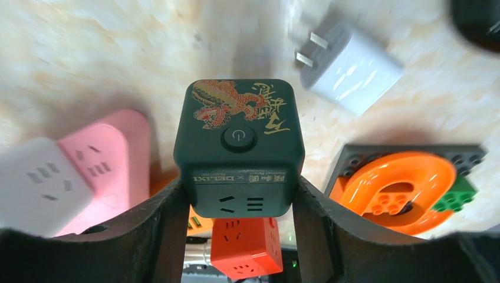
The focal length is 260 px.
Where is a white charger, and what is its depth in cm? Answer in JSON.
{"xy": [354, 65], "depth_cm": 14.1}
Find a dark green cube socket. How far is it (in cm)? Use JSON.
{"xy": [239, 136], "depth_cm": 10.7}
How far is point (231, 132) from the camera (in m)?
0.108
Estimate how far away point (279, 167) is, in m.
0.105
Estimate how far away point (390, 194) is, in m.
0.228
